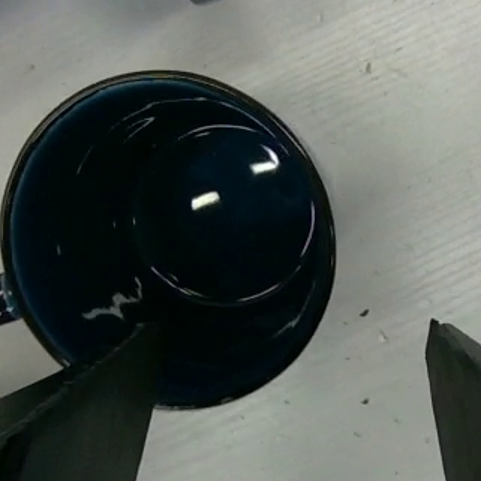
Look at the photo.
Prompt: How far is the dark blue cup at pixel (167, 203) in front of your fingers, counting only the gripper's forward direction in cm? Digits only.
Response: 8.2

Prompt: what's the side-to-side gap from the fingers to the dark blue cup at pixel (167, 203)
Give it in cm. Digits only. Use signs: + is left.
Response: +4.8

